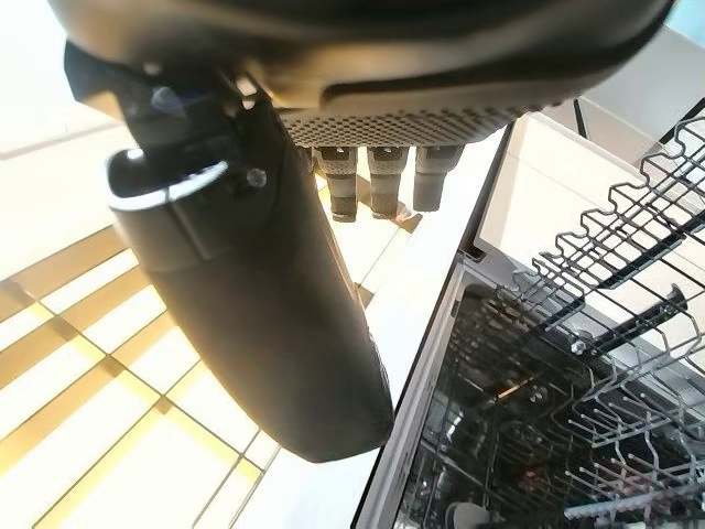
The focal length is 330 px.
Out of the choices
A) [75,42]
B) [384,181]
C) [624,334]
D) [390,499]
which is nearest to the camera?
[75,42]

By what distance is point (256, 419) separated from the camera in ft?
0.252

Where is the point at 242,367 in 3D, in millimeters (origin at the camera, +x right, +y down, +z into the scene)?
(-22, 19, 68)

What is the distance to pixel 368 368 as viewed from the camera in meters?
0.079

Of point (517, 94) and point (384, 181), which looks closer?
point (517, 94)

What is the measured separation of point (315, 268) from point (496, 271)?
515 millimetres

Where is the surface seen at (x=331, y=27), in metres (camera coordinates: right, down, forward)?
(-0.003, -0.031, 0.042)

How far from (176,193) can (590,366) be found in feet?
2.008

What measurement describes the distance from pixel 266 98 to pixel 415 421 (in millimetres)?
314

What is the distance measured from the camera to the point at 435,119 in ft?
0.221

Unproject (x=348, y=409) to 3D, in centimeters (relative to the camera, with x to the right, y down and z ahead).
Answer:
(-0.1, 3.1, 7.8)

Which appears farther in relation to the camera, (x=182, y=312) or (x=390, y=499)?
(x=390, y=499)

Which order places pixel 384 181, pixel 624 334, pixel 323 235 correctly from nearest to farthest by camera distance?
pixel 323 235 < pixel 384 181 < pixel 624 334

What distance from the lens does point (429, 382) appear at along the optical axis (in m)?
0.357

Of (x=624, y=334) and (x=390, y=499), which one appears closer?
(x=390, y=499)

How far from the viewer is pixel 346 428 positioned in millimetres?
80

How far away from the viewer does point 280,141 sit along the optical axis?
5.6cm

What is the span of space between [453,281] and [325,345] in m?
0.449

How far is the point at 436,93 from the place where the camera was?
0.056 metres

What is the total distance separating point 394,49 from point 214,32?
0.024 m

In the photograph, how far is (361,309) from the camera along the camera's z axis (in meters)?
0.080

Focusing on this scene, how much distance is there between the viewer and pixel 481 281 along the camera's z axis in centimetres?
52.0

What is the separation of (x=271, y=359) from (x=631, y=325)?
1.814ft
